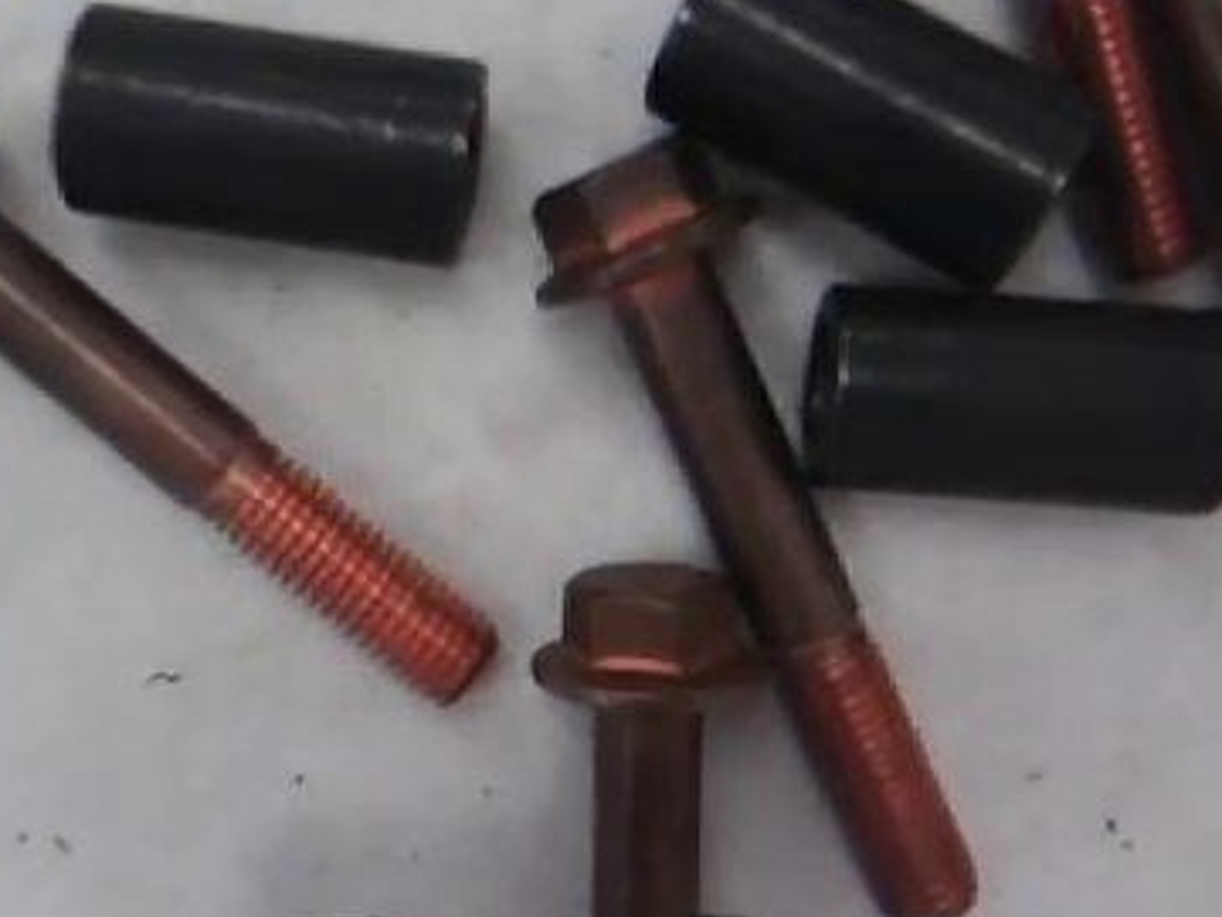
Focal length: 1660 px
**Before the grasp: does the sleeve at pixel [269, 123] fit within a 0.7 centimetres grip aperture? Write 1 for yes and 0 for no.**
0

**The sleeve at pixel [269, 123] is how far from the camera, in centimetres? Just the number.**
14

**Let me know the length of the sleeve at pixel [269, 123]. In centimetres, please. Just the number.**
4

